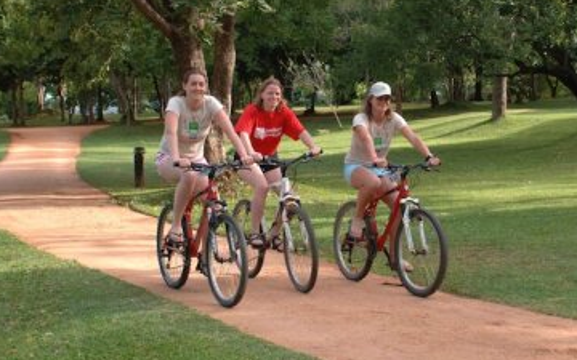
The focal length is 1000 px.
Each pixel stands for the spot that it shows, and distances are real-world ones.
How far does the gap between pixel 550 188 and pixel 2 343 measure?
13794 millimetres

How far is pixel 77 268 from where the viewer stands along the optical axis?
34.2ft

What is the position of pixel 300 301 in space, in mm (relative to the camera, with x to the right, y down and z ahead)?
(101, 1007, 8349)

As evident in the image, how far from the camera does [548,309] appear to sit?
8.00m

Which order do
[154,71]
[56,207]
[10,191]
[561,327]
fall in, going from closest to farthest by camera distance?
1. [561,327]
2. [56,207]
3. [10,191]
4. [154,71]

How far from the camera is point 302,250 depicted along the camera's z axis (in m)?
8.71

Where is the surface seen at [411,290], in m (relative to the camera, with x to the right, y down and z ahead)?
(1.05, 0.95, 8.62)

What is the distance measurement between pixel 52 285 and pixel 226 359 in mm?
3591

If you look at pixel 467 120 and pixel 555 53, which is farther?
pixel 467 120

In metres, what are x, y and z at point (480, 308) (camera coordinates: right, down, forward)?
(1.55, 1.04, 8.11)

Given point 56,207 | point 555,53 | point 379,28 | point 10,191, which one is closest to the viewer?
point 56,207

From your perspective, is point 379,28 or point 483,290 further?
point 379,28

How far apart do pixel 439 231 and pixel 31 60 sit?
52.4 m

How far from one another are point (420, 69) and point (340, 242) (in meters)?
24.5

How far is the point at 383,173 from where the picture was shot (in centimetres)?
865

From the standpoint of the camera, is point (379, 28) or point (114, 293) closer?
point (114, 293)

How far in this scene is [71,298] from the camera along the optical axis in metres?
8.68

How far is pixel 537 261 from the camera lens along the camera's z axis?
10.4m

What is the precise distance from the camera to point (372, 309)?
7961mm

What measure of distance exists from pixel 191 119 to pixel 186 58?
35.2 feet

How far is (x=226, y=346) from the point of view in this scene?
21.6 ft

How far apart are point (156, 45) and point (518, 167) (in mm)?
28008

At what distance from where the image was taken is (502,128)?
4003 centimetres
